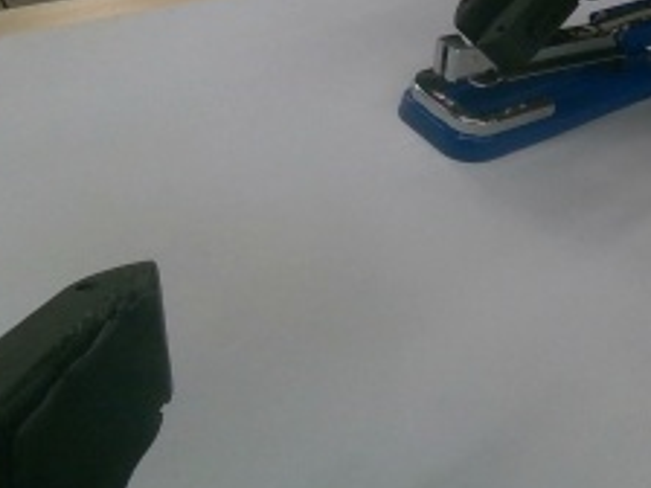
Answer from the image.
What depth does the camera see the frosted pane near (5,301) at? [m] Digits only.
not in view
Locate a stapler and estimate the distance from the camera (m).
(542,103), 0.264 meters
does the camera sit more than 0.41 meters from pixel (1,297)
no
distance camera pixel (184,329)
[m] Digits only.
0.195
